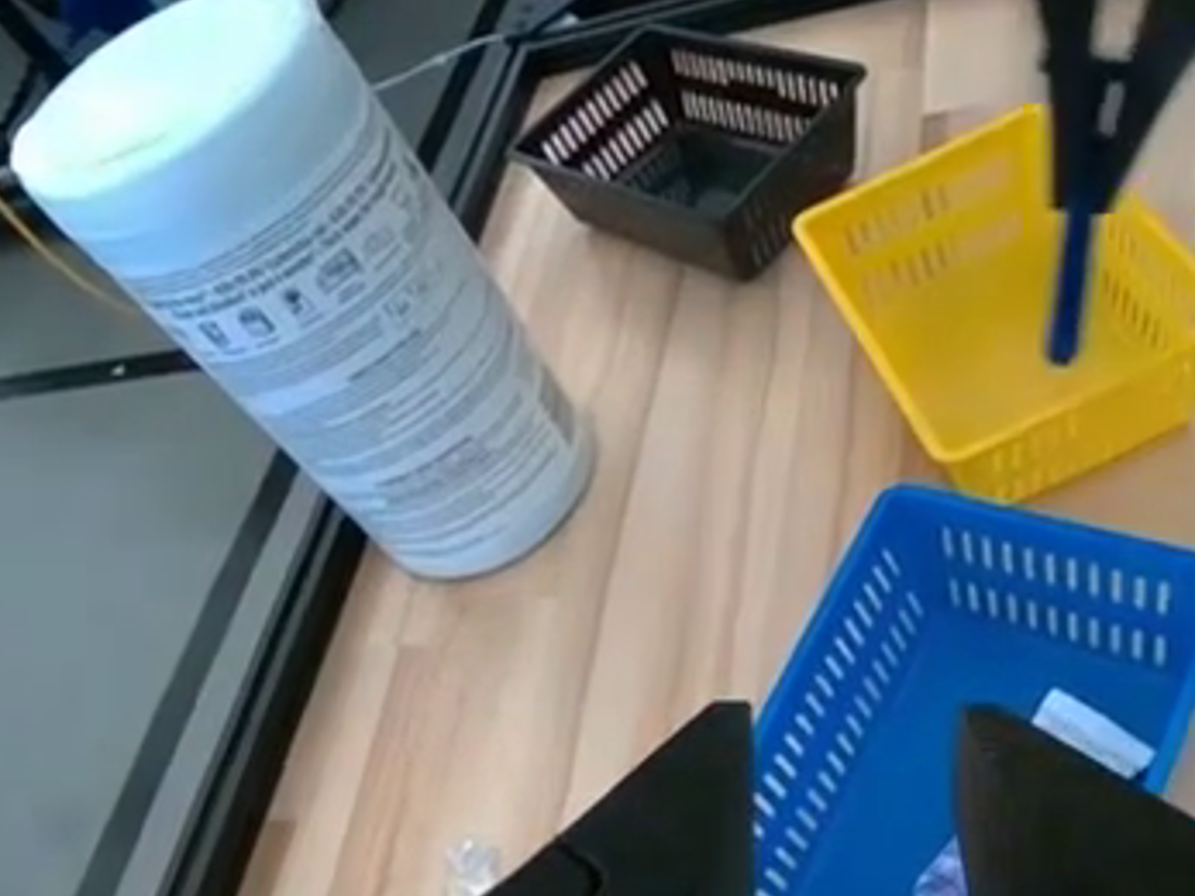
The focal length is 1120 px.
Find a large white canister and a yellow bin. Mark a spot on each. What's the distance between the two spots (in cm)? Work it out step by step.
Large white canister: at (215, 160), depth ≈ 32.2 cm
Yellow bin: at (928, 246), depth ≈ 46.5 cm
Gap across the image ≈ 23.0 cm
Depth gap = 46.5 - 32.2 = 14.3 cm
Straight-line distance = √(gap across the image² + depth gap²) = √(23.0² + 14.3²) = 27.1 cm
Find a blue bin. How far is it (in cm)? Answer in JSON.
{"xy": [996, 604], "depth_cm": 37.9}
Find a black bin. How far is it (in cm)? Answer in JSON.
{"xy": [690, 146], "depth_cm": 60.9}
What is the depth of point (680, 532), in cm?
45.9
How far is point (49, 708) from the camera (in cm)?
175.0
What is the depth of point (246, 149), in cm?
32.5
